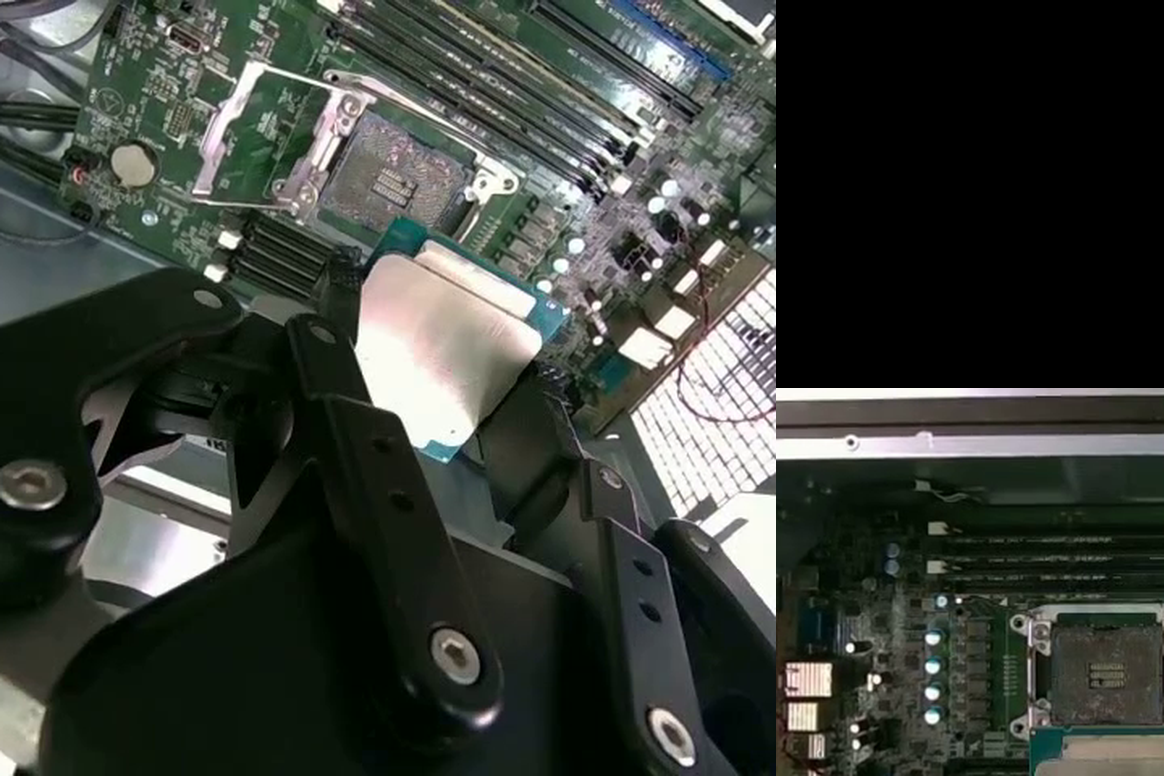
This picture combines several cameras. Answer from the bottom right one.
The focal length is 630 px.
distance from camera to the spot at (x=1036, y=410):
19 cm
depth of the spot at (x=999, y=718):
34 cm
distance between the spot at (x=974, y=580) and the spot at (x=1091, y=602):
6 cm
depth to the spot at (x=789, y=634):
34 cm
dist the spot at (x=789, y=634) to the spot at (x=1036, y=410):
20 cm
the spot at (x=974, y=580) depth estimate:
34 cm
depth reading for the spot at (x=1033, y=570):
34 cm
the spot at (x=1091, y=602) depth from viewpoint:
33 cm
